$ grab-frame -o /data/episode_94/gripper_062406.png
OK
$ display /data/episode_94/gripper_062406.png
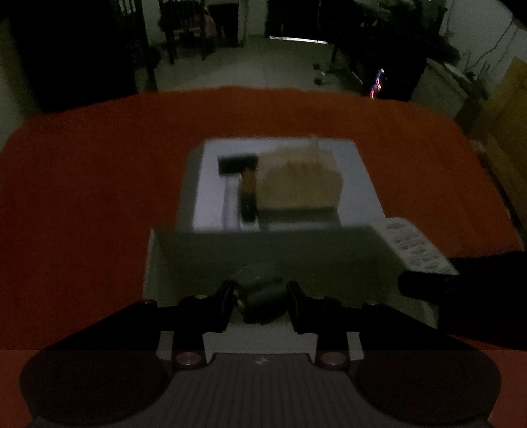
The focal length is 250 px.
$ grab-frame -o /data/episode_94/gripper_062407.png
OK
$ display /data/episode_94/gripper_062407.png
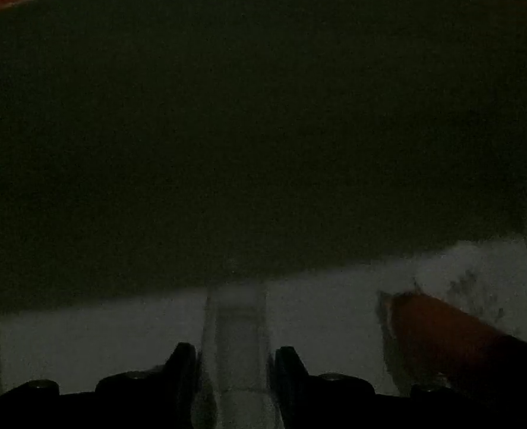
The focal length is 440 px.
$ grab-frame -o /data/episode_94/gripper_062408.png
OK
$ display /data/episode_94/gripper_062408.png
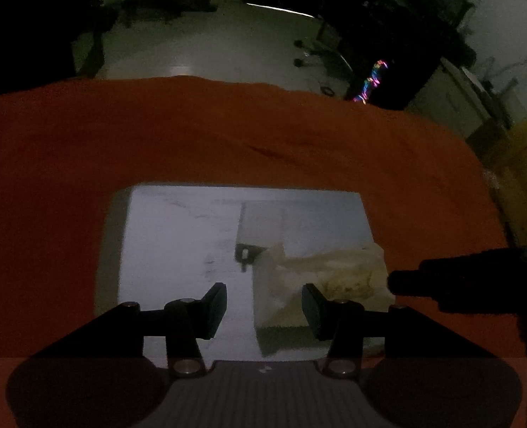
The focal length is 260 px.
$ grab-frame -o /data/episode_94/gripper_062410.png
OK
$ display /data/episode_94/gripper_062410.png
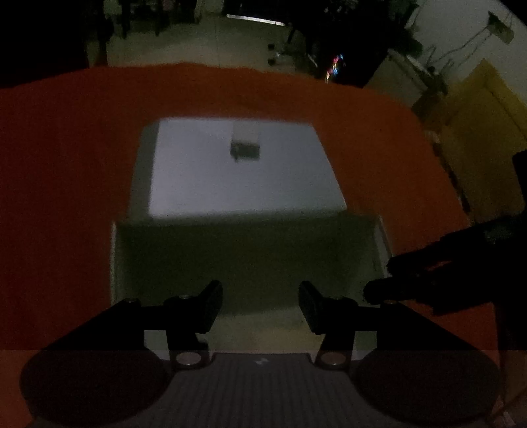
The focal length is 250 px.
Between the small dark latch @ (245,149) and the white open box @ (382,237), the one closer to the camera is the white open box.
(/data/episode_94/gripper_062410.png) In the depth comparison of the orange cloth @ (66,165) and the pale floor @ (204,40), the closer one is the orange cloth.
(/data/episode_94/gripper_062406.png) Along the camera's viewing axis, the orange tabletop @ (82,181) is 45.8 cm out.
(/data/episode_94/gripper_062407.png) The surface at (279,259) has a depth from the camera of 22.4 cm.
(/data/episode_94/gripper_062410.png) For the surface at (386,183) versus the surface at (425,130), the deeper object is the surface at (425,130).
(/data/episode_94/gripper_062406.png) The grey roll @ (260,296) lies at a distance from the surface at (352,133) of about 58.4 cm.
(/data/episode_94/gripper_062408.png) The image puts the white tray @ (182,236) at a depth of 31.5 cm.
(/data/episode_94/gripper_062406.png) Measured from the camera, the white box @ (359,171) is 47.1 cm away.
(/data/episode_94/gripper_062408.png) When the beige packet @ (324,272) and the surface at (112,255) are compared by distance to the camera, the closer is the beige packet @ (324,272).
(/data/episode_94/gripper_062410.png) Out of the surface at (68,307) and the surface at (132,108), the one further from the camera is the surface at (132,108).
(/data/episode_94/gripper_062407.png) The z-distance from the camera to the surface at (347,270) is 22.3 cm.
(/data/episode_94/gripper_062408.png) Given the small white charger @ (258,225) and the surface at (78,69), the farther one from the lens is the surface at (78,69).
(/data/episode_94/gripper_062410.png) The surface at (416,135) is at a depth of 73.6 cm.
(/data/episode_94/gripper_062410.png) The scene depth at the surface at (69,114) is 40.1 cm.
